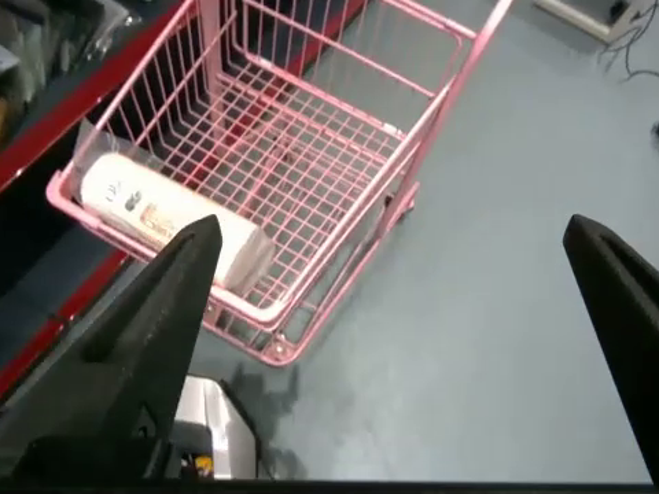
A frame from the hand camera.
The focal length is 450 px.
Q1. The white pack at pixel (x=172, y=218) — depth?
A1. 48.4 centimeters

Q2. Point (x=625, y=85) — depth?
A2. 146.5 centimeters

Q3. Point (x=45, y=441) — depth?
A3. 6.6 centimeters

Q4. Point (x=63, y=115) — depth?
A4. 83.0 centimeters

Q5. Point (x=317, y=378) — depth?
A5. 110.1 centimeters

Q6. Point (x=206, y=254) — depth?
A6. 11.6 centimeters

